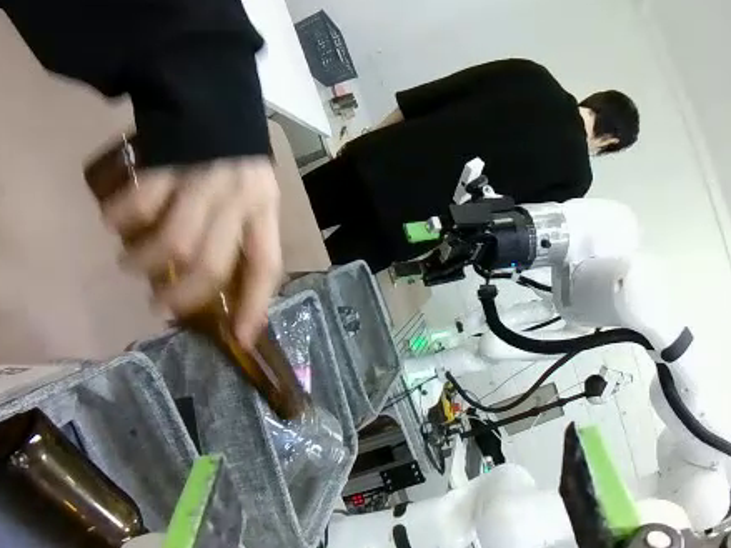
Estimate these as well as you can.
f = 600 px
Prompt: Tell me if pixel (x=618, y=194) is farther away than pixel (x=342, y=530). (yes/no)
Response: yes

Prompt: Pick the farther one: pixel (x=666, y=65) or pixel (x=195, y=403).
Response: pixel (x=666, y=65)

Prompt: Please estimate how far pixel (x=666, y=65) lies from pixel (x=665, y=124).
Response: roughly 34.5 centimeters

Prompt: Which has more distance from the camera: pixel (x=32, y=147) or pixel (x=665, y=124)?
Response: pixel (x=665, y=124)

